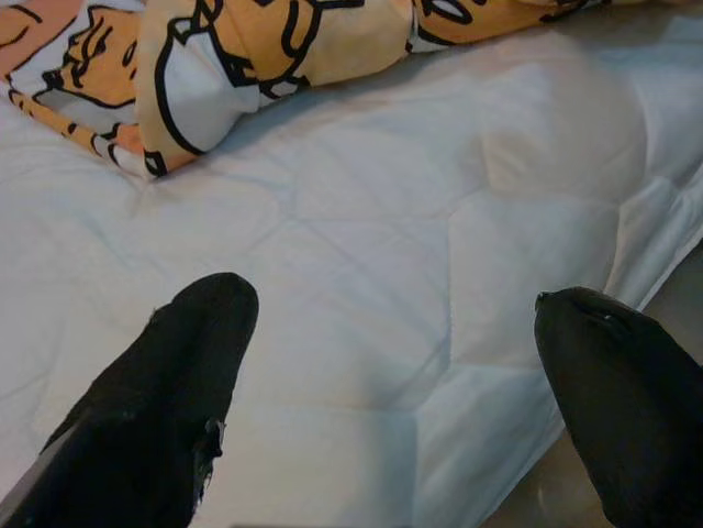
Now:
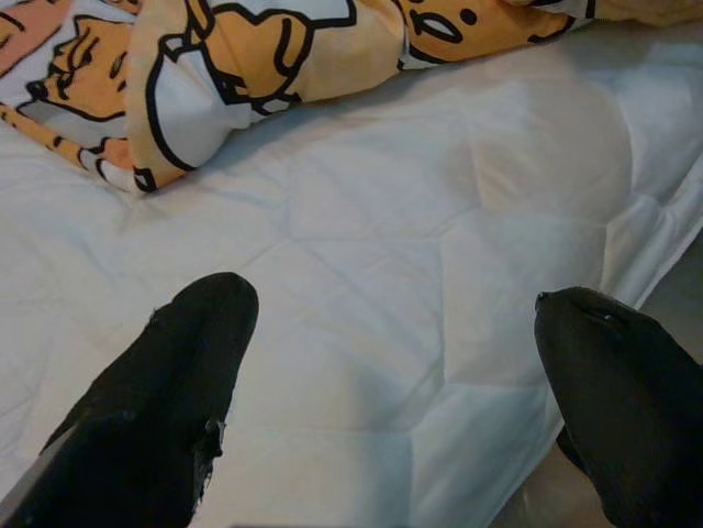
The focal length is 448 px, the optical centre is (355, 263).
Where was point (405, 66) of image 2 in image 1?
[414, 49]
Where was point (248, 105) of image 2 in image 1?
[256, 87]
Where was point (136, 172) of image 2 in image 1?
[147, 155]
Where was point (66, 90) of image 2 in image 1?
[80, 79]
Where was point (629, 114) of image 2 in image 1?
[645, 94]
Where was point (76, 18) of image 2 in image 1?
[90, 8]
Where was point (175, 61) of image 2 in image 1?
[184, 43]
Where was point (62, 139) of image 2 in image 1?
[76, 126]
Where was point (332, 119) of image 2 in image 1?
[340, 102]
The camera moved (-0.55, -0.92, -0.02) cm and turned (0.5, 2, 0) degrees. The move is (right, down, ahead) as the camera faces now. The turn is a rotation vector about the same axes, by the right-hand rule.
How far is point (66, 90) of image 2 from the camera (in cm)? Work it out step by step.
Match in image 1: (80, 79)
Lens distortion: small
Without the rotation = (80, 79) rotated by (-0.5, -2, 0) degrees = (59, 79)
Disparity in y = 79 - 90 = -11 px
Pixels from centre = 79 - 263 = -184 px
Depth = (focal length * move down - pixels from centre * move ahead) / disparity = (448 * (-0.92) - (-184) * (-0.02)) / (-11) = (-412.16 - 3.68) / (-11) = -415.84 / (-11) = 37.8 cm
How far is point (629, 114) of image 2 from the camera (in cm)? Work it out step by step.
Match in image 1: (645, 94)
Lens distortion: small
Without the rotation = (645, 94) rotated by (-0.5, -2, 0) degrees = (622, 102)
Disparity in y = 102 - 114 = -12 px
Pixels from centre = 102 - 263 = -161 px
Depth = (focal length * move down - pixels from centre * move ahead) / disparity = (448 * (-0.92) - (-161) * (-0.02)) / (-12) = (-412.16 - 3.22) / (-12) = -415.38 / (-12) = 34.6 cm
